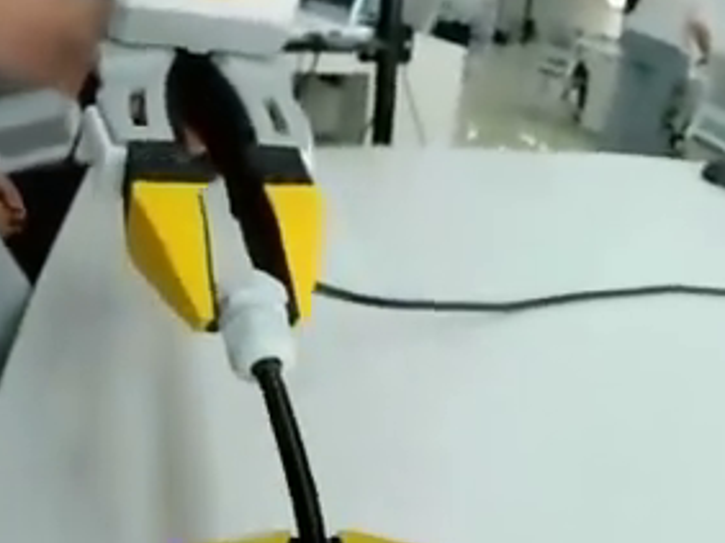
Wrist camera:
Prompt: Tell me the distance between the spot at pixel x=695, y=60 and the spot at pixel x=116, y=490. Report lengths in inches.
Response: 147

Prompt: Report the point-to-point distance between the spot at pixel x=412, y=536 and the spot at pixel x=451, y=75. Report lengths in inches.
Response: 82

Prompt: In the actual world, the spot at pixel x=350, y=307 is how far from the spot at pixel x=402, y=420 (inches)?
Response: 4

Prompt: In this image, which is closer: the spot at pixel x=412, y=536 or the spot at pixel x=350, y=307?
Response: spot at pixel x=412, y=536

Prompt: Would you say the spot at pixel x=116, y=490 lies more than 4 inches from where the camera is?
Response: yes

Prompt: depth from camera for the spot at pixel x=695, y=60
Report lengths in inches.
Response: 111

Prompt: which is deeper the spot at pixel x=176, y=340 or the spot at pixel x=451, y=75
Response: spot at pixel x=451, y=75

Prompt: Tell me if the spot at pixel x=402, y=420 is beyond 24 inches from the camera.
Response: no

